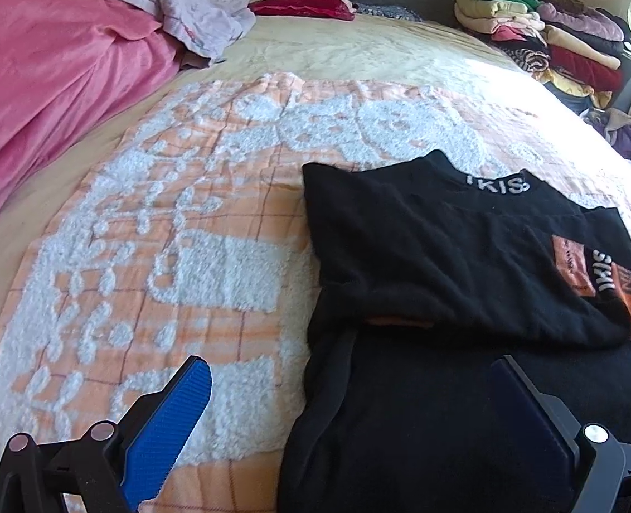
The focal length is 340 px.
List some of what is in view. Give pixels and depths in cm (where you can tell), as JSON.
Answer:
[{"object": "black sweater", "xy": [449, 313], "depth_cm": 20.1}, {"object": "orange-and-white bedspread", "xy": [153, 268], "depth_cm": 25.0}, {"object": "pink blanket", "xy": [14, 90]}]

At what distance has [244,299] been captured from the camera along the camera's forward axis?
237 millimetres

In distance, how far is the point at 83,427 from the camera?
0.16 metres

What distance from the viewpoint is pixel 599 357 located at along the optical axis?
0.19 meters

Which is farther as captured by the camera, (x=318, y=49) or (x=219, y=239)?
(x=318, y=49)

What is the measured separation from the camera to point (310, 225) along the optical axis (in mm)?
266

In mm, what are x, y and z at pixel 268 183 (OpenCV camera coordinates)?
(-45, -70, 324)

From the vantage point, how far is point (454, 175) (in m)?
0.34

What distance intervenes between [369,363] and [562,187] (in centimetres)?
40.6

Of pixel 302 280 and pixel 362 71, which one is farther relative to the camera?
pixel 362 71

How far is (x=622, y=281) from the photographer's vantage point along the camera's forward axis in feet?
0.78

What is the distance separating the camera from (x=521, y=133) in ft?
1.66

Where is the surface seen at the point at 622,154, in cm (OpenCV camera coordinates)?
(135.3, -48.1, 102.2)

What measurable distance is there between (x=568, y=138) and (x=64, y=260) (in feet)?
2.71

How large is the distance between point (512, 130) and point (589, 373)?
48.0 centimetres

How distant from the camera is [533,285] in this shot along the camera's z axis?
23.5 cm

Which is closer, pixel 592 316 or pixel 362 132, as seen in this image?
pixel 592 316

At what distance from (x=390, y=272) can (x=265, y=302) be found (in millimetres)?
88
